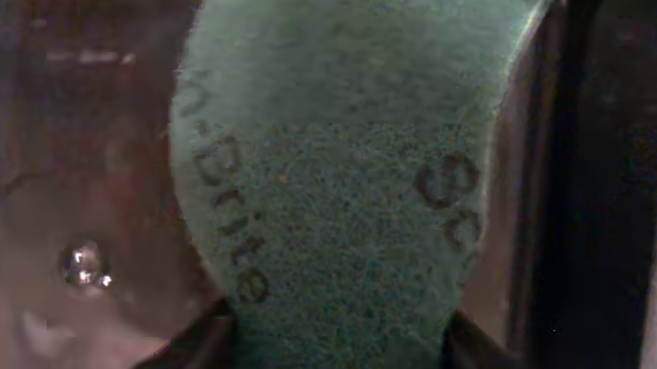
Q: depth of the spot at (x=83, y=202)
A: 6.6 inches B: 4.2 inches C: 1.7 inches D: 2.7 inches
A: B
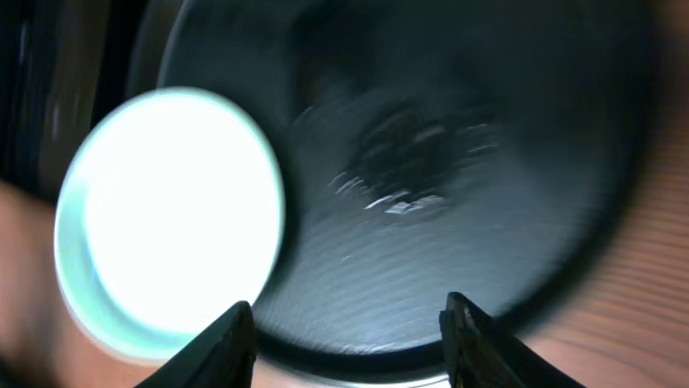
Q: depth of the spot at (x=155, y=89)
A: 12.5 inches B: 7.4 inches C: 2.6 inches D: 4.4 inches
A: A
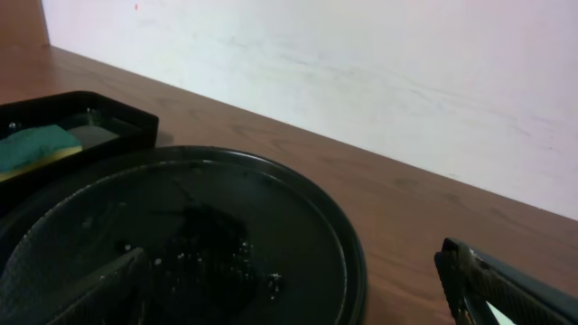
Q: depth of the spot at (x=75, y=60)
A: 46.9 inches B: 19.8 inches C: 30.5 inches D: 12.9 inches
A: C
